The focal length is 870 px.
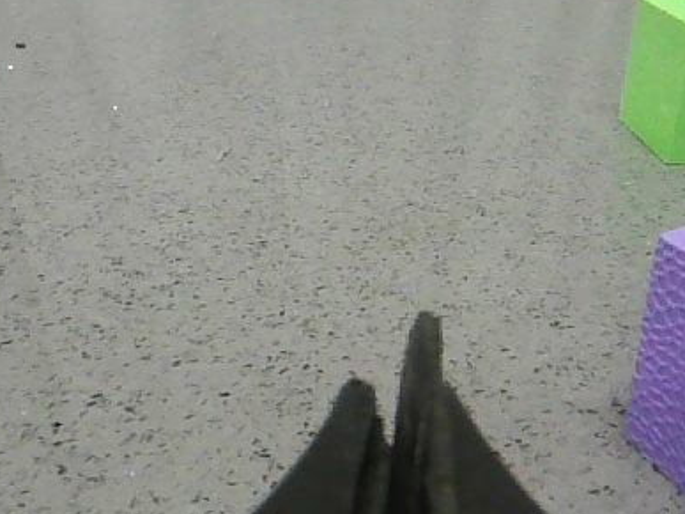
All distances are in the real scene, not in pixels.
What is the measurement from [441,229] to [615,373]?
101 mm

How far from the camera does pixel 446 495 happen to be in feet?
0.284

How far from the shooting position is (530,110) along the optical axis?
1.453 feet

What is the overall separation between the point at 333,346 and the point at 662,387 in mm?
97

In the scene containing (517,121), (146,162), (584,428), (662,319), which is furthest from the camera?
(517,121)

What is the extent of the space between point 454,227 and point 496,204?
0.028 m

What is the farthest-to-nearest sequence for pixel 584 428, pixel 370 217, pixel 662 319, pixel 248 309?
pixel 370 217, pixel 248 309, pixel 584 428, pixel 662 319

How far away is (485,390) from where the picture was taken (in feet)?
0.778

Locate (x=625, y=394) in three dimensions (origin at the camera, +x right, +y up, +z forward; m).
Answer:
(0.078, -0.038, 0.234)

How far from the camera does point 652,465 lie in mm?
210

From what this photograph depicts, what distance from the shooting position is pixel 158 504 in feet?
0.670

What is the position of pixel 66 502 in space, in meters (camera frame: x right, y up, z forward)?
(-0.063, -0.056, 0.206)

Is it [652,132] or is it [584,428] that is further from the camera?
[652,132]

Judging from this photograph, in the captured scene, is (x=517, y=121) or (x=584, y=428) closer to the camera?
(x=584, y=428)

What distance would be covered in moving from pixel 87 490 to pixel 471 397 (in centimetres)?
9.9

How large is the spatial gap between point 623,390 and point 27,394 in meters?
0.162

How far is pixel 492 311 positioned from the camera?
0.896ft

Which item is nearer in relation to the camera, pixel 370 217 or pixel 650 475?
pixel 650 475

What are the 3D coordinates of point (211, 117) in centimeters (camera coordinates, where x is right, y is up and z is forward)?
(-6.4, 6.9, 43.5)

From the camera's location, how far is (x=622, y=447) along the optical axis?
0.707 feet

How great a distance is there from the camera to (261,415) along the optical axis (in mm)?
231

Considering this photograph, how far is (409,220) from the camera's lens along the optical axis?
13.04 inches
